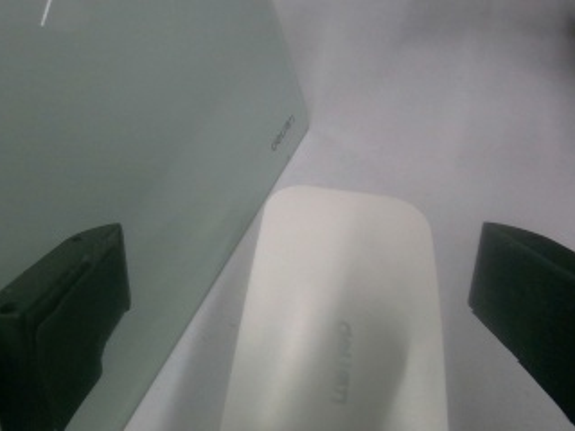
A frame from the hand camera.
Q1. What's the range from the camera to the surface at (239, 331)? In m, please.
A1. approx. 0.146 meters

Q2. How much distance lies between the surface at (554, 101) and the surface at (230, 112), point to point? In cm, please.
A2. approx. 18.5 centimeters

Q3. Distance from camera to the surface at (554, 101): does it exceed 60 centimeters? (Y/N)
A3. N

